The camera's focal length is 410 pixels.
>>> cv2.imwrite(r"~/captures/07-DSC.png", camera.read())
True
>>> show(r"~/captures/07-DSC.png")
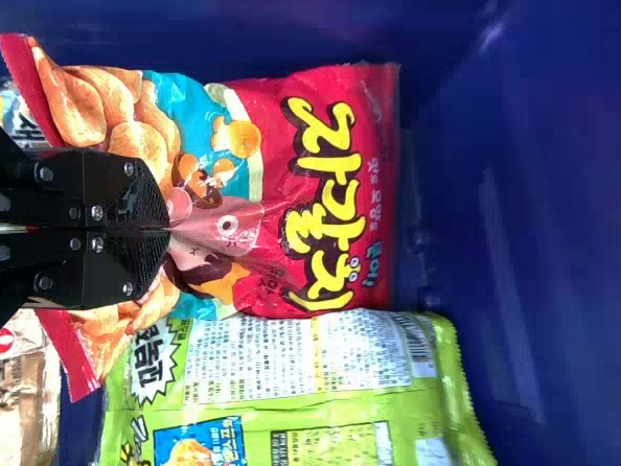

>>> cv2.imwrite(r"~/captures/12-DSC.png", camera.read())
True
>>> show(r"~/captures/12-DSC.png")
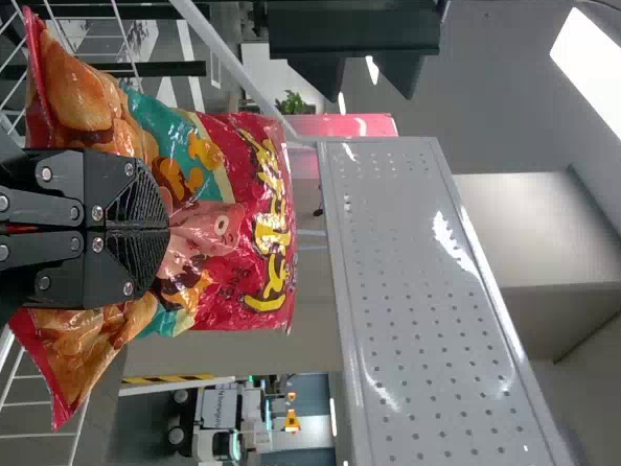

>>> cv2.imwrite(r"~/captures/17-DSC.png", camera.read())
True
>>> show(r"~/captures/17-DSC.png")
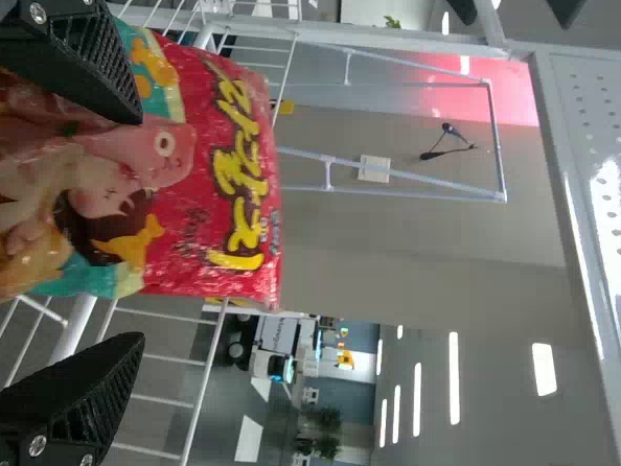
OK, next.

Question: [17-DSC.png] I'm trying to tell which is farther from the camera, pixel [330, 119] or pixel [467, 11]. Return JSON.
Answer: {"answer": "pixel [330, 119]"}

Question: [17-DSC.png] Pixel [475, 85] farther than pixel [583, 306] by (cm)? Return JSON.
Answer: {"answer_cm": 134.1}

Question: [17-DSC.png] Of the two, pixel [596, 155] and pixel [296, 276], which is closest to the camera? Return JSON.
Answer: {"answer": "pixel [596, 155]"}

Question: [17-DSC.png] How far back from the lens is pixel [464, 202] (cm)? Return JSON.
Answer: {"answer_cm": 152.1}

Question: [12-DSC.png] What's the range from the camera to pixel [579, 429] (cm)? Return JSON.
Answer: {"answer_cm": 209.8}

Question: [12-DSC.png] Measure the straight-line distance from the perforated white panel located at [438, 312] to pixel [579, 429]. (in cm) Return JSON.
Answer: {"answer_cm": 223.9}

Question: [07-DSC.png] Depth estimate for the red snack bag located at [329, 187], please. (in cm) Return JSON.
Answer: {"answer_cm": 24.8}

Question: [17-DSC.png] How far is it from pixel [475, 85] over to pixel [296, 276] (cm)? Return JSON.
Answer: {"answer_cm": 105.5}

